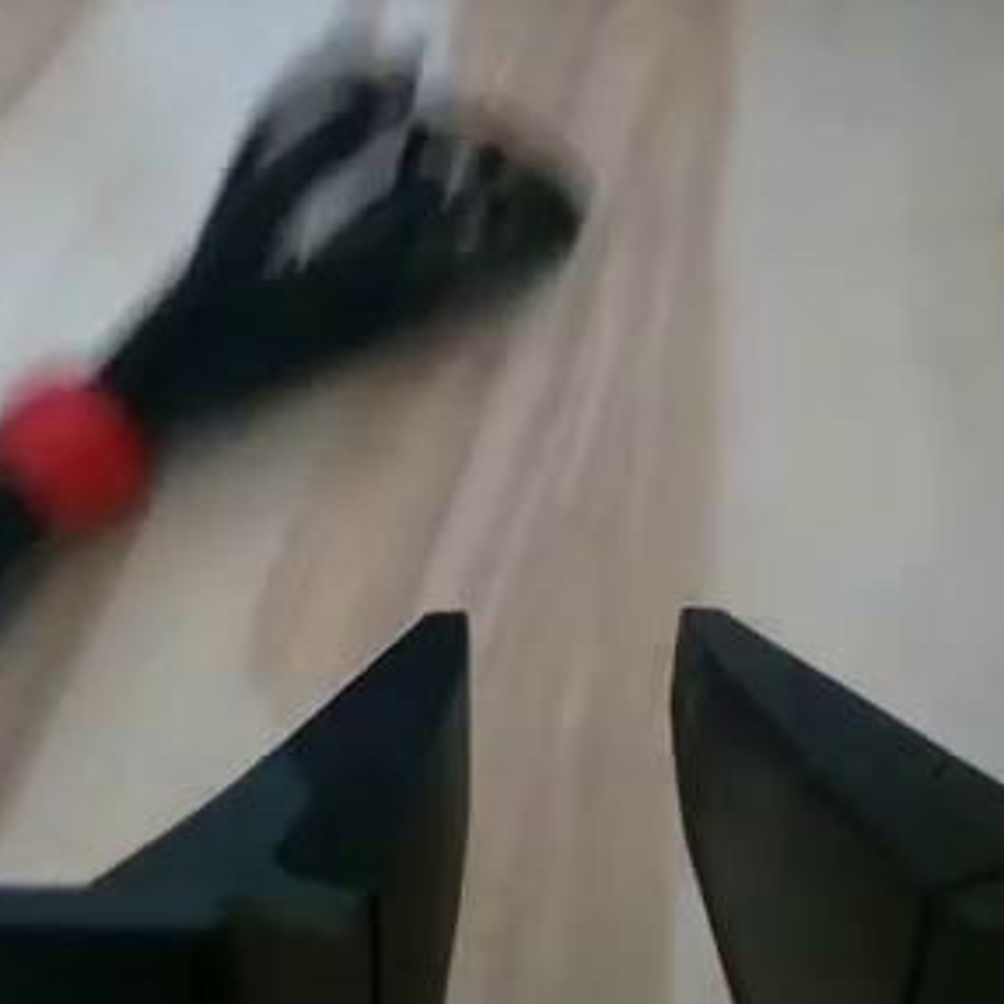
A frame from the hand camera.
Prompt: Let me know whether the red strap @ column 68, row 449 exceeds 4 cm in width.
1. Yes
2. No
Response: 2

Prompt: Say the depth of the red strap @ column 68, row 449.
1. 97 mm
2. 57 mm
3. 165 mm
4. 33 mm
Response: 3

